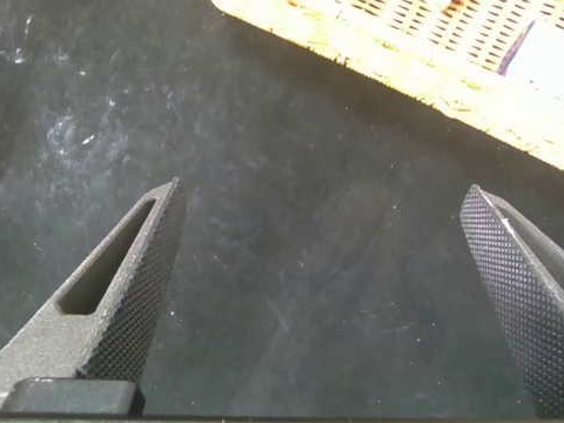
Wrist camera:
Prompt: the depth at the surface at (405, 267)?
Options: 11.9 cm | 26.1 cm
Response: 26.1 cm

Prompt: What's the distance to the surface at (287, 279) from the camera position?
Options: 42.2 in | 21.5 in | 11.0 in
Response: 11.0 in

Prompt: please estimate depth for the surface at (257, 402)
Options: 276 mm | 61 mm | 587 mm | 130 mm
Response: 276 mm

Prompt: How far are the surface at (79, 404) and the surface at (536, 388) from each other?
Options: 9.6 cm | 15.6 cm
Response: 9.6 cm

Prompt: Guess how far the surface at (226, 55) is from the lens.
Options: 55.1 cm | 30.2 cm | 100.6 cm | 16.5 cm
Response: 30.2 cm

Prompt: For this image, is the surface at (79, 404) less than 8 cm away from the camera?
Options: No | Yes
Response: Yes

